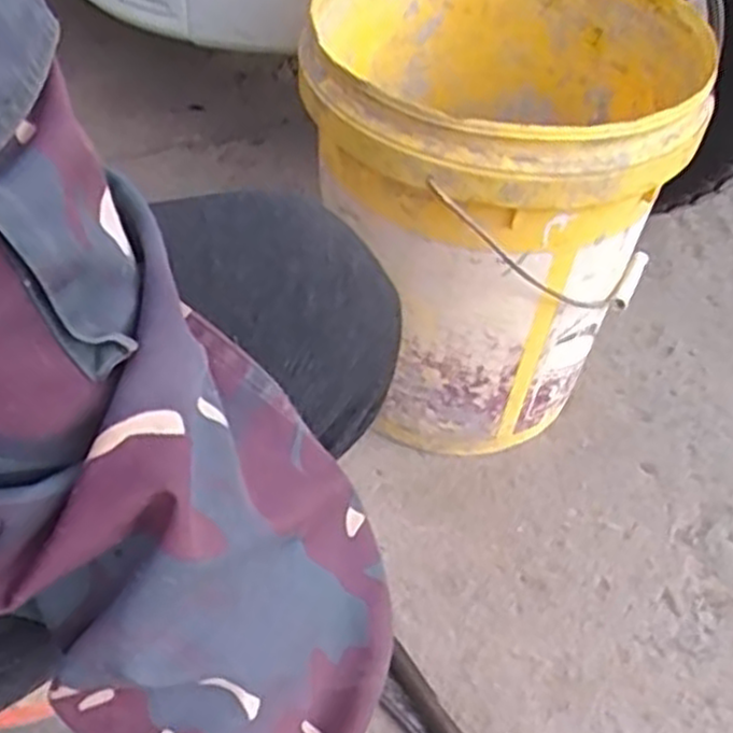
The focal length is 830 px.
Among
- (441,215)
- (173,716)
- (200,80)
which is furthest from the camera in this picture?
(200,80)

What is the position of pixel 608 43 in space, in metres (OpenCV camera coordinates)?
(0.199, -0.264, 0.686)

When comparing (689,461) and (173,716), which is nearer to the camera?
(173,716)

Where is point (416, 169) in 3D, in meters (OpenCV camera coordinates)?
(0.033, -0.128, 0.545)

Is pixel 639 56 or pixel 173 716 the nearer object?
pixel 173 716

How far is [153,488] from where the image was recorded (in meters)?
0.240

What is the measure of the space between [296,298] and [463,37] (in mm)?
506

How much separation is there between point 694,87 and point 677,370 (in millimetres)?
387

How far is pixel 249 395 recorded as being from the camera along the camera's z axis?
1.094ft

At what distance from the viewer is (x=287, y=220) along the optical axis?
0.360 metres

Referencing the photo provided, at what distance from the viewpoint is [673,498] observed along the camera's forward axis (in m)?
0.768

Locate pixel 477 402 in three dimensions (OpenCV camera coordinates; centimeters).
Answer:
(9.8, 3.1, 72.3)

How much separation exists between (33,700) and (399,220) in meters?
0.423

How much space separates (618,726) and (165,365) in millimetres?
525

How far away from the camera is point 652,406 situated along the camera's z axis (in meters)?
0.838

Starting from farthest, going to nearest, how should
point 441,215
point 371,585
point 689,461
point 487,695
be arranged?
1. point 689,461
2. point 487,695
3. point 441,215
4. point 371,585

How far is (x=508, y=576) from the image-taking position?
714mm

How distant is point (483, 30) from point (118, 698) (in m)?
0.643

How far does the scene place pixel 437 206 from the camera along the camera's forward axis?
1.848 ft

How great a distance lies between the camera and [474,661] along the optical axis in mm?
658

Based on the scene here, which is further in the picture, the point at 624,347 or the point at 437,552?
the point at 624,347

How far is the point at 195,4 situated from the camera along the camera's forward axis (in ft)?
2.481

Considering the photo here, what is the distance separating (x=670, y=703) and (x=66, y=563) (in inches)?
21.57
